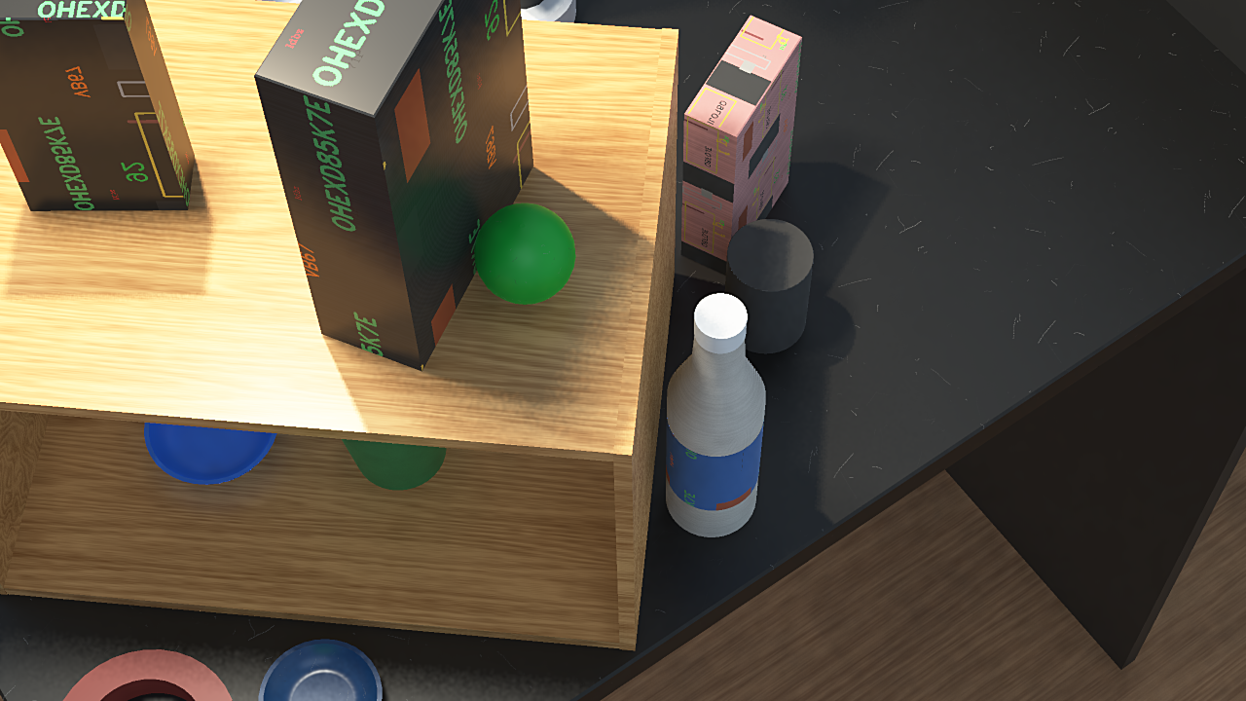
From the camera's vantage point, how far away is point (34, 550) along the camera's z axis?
4.549ft

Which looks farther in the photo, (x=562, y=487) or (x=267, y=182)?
(x=562, y=487)

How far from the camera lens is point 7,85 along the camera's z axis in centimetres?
110.4

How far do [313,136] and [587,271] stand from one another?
237 millimetres

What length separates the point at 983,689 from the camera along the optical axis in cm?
232.1

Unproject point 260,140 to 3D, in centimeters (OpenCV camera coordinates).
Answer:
(-20.9, -12.1, 122.9)

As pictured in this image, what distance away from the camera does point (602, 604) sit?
136.3 centimetres

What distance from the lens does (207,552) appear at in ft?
4.542

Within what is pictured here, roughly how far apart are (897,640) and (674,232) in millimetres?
1032

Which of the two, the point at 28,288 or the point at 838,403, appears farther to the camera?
the point at 838,403

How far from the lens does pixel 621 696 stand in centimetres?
232.2

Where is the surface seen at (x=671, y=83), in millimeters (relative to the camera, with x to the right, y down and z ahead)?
(28, -156, 1246)

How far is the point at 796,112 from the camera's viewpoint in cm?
156.8

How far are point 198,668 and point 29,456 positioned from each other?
0.194 m

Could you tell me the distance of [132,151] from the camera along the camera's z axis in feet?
3.789

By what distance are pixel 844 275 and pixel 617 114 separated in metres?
0.317

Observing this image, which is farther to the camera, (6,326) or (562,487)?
(562,487)
